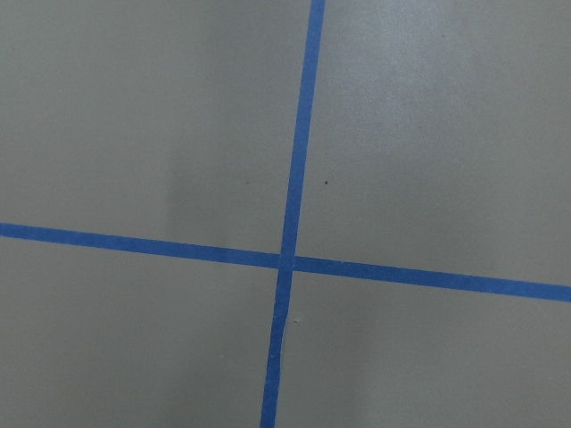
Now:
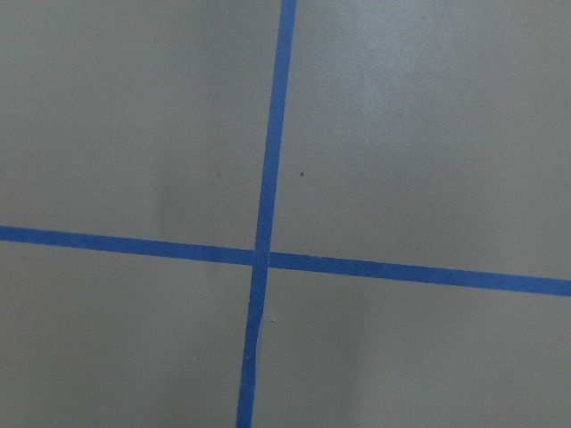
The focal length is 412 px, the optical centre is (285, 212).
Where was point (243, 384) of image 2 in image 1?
[267, 382]
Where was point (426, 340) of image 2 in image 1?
[444, 342]
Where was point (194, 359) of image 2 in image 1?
[221, 357]
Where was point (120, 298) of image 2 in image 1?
[152, 297]
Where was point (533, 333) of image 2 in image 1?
[548, 338]
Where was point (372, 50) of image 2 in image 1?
[394, 66]
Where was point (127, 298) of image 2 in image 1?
[158, 297]
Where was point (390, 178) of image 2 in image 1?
[410, 188]
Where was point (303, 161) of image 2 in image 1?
[328, 171]
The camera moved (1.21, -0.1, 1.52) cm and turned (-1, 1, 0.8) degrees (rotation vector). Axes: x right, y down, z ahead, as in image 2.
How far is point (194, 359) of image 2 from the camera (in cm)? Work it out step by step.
Match in image 1: (221, 357)
Lens distortion: small
Corrected for the turn = (221, 357) rotated by (1, -1, -0.8) degrees = (216, 350)
Parallax in x = 216 - 194 = 22 px
Pixels from centre = 216 - 285 = -69 px
Depth = (focal length * move right - pixels from centre * move ahead) / parallax = (412 * 1.21 - (-69) * 1.52) / 22 = (498.52 - (-104.88)) / 22 = 603.4 / 22 = 27.4 cm
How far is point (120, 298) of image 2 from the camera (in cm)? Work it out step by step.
Match in image 1: (152, 297)
Lens distortion: small
Corrected for the turn = (152, 297) rotated by (1, -1, -0.8) degrees = (146, 292)
Parallax in x = 146 - 120 = 26 px
Pixels from centre = 146 - 285 = -139 px
Depth = (focal length * move right - pixels from centre * move ahead) / parallax = (412 * 1.21 - (-139) * 1.52) / 26 = (498.52 - (-211.28)) / 26 = 709.8 / 26 = 27.3 cm
